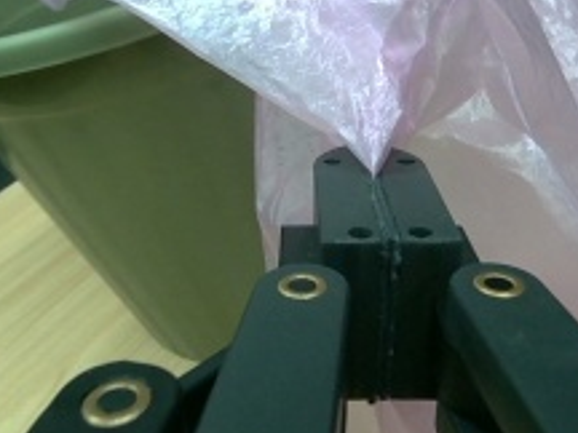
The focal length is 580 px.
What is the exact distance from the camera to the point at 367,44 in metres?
0.127

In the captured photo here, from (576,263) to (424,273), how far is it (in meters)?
0.062

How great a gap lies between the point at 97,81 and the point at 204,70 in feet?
0.119

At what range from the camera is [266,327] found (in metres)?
0.068

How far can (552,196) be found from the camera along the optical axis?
12.8 centimetres

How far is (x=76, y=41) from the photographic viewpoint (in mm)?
178

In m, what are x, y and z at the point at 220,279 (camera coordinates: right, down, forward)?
(-0.031, 0.029, 0.273)

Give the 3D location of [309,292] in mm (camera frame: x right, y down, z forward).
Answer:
(3, 10, 77)

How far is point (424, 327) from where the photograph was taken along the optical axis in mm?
87

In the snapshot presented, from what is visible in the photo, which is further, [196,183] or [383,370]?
[196,183]

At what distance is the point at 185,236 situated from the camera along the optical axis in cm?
25.3

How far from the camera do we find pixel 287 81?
4.98 inches

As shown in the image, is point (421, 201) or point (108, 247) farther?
point (108, 247)

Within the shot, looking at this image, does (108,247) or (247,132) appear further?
(108,247)

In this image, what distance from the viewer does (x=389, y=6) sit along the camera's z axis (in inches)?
5.17

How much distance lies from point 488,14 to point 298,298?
0.101 metres

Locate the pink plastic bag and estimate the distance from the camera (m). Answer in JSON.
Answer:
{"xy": [501, 68], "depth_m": 0.139}

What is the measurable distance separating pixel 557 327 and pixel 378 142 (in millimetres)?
57
